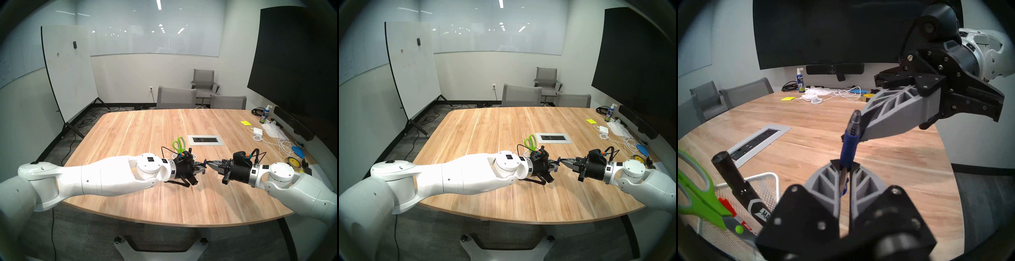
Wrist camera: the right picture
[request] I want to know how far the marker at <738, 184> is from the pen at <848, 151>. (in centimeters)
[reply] 9.6 cm
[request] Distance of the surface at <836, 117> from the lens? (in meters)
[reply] 0.550 m
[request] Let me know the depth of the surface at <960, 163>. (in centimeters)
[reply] 110.0 cm
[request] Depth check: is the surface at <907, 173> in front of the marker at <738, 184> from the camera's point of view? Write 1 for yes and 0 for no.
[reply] 0
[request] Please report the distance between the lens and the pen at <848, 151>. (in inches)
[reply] 3.9 in
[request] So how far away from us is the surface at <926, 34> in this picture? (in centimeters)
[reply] 10.3 cm
